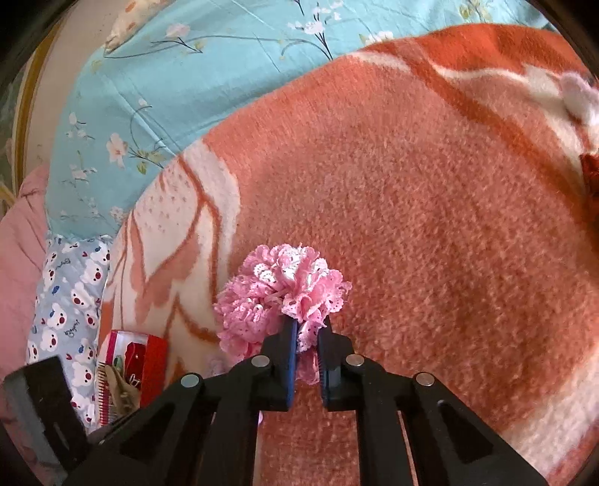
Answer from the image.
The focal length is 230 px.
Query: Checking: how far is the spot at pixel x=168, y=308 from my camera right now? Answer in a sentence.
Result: The spot at pixel x=168, y=308 sits about 251 millimeters away.
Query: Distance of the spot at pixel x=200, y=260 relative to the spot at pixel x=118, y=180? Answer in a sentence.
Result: That's roughly 295 millimeters.
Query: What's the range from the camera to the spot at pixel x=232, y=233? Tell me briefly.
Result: Estimated at 235 millimeters.
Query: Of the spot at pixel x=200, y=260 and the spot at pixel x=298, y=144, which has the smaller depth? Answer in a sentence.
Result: It's the spot at pixel x=298, y=144.
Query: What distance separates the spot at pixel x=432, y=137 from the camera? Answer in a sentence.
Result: I'd say 128 millimeters.
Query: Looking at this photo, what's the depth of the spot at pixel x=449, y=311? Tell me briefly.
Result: Looks like 90 millimeters.
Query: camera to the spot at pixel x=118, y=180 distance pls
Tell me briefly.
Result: Looks like 322 millimeters.
